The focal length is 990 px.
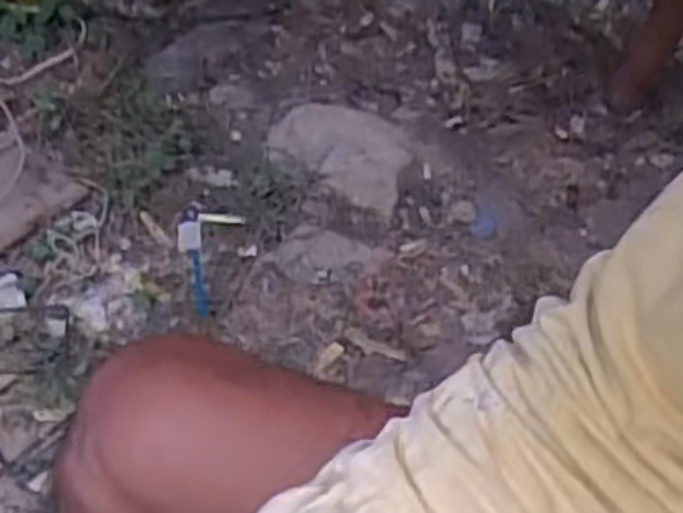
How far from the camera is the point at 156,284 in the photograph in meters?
1.145

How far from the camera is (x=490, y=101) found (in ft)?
4.833

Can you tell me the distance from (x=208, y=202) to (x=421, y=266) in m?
0.273

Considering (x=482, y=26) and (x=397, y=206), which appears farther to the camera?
(x=482, y=26)

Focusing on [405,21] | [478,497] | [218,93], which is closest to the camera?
[478,497]

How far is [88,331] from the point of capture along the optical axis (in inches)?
42.82

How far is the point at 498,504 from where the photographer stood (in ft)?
1.071

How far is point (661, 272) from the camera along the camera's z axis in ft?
1.049

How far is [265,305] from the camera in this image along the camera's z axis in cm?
113.3

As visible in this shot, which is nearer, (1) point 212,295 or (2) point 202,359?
(2) point 202,359

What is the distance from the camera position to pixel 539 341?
35.6cm

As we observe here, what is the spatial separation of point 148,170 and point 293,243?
0.220 meters

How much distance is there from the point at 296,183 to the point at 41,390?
0.411 m

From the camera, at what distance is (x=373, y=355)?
109.9 cm

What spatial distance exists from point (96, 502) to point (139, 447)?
0.047 m

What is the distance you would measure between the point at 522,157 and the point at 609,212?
0.140 metres

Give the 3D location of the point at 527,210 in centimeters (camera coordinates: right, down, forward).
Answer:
(23.7, -5.9, 128.8)

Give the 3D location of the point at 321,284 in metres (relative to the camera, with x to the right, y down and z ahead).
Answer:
(-0.024, 0.032, 1.168)

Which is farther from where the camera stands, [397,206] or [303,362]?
[397,206]

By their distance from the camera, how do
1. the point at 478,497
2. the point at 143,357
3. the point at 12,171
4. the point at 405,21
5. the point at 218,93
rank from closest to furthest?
the point at 478,497 < the point at 143,357 < the point at 12,171 < the point at 218,93 < the point at 405,21

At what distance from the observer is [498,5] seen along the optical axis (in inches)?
66.85

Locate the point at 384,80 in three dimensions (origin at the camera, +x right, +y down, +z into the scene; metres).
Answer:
(0.065, -0.266, 1.495)

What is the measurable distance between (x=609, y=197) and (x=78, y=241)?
2.228ft
